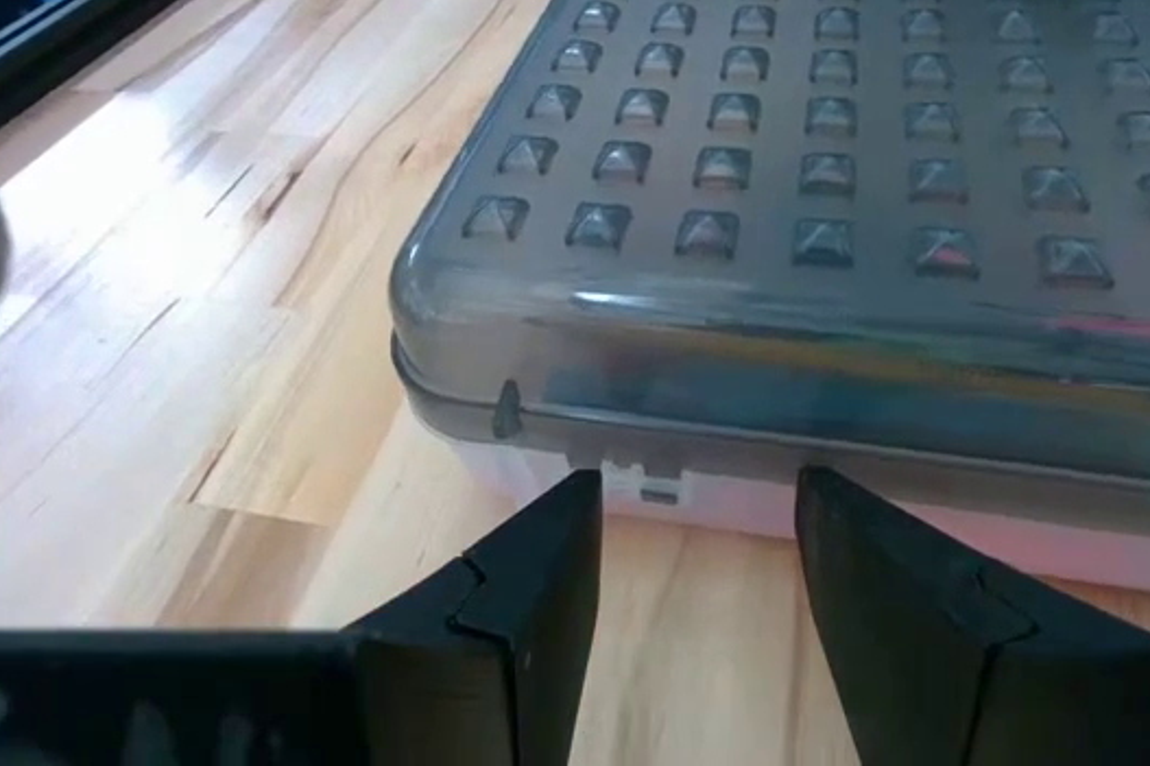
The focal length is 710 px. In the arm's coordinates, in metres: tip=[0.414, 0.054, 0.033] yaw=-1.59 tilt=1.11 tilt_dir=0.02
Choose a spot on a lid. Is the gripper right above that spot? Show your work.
Lid: pixel (913, 212)
Spot straight below the gripper: (708, 614)
Error right in the image ≈ 0.034 m
Error up in the image ≈ 0.034 m
Image right, in the arm's axes = (cos(yaw), sin(yaw)) = (cos(-1.59), sin(-1.59)) = (-0.019, -1.000)
Image up, in the arm's axes = (-sin(yaw), cos(yaw)) = (1.000, -0.019)
Move = error right × image right + error up × image up = 0.034 × (-0.019, -1.000) + 0.034 × (1.000, -0.019) = (0.033, -0.035) m
Goal = tip + move = (0.414, 0.054) + (0.033, -0.035) = (0.447, 0.019) m
Distance to move = √(0.033² + (-0.035)²) = 0.048 m
Lined up (within 0.02 m)? 0.048 ≥ 0.02, so no
